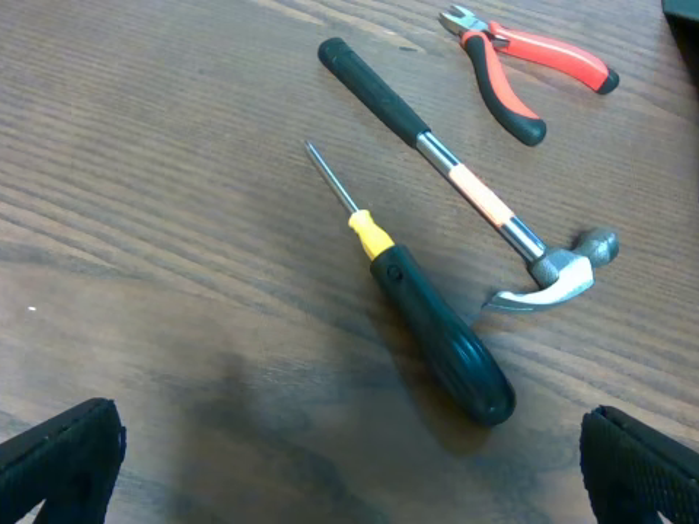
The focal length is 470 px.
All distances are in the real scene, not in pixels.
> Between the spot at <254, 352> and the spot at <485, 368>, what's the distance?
Measured in 3D, the distance from the spot at <254, 352> to the spot at <485, 368> is 8.6 centimetres.
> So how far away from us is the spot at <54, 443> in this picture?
From the lens, the spot at <54, 443> is about 7.5 centimetres away.
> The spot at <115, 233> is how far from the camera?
The camera sees the spot at <115, 233> at a depth of 20.0 centimetres.
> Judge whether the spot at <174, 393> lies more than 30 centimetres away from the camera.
Nope.
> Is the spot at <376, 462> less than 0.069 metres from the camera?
Nope.
